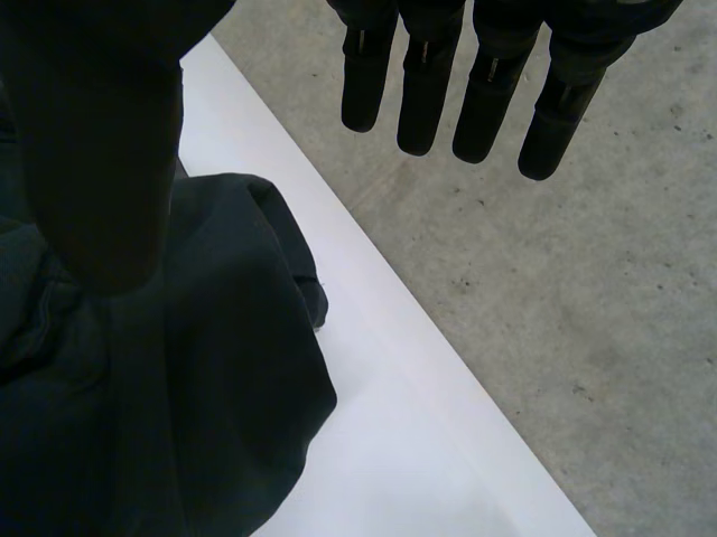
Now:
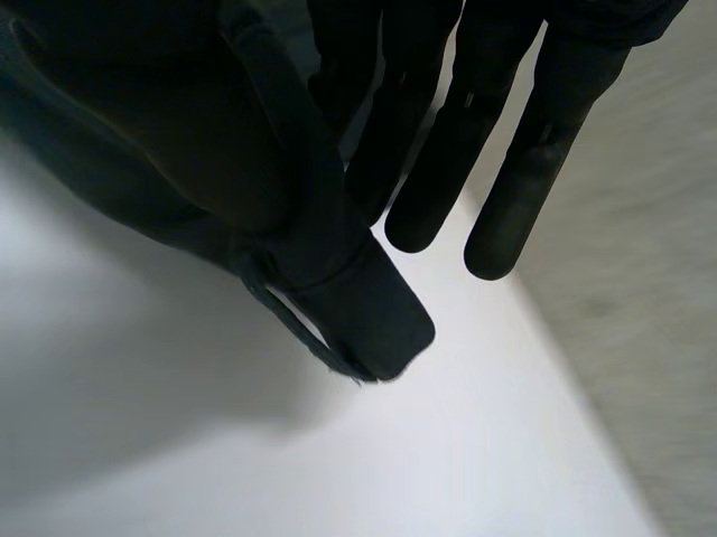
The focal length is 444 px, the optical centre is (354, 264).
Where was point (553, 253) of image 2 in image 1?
[424, 247]
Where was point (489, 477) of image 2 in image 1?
[368, 438]
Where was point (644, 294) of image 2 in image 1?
[494, 270]
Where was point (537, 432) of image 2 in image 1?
[414, 397]
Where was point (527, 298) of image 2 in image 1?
[410, 288]
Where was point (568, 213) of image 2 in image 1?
[429, 213]
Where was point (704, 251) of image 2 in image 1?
[527, 229]
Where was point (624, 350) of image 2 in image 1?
[488, 317]
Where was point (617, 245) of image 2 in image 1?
[469, 234]
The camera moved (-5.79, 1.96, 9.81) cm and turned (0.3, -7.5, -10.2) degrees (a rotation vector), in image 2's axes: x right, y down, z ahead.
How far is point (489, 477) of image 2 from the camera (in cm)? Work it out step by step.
Same point in image 1: (368, 438)
Lens distortion: small
Without the rotation = (368, 438) rotated by (-0.3, 7.5, 10.2) degrees = (395, 447)
Disparity in x = 395 − 489 = -94 px
Pixels from centre = 395 − 354 = 41 px
Depth = (focal length × move right − pixels from centre × move ahead) ÷ disparity = (444 × (-5.79) − 41 × 9.81) ÷ (-94) = (-2570.76 − 402.21) ÷ (-94) = -2972.97 ÷ (-94) = 31.6 cm
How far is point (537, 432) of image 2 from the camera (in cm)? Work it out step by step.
Same point in image 1: (414, 397)
Lens distortion: small
Without the rotation = (414, 397) rotated by (-0.3, 7.5, 10.2) degrees = (449, 417)
Disparity in x = 449 − 537 = -88 px
Pixels from centre = 449 − 354 = 95 px
Depth = (focal length × move right − pixels from centre × move ahead) ÷ disparity = (444 × (-5.79) − 95 × 9.81) ÷ (-88) = (-2570.76 − 931.95) ÷ (-88) = -3502.71 ÷ (-88) = 39.8 cm
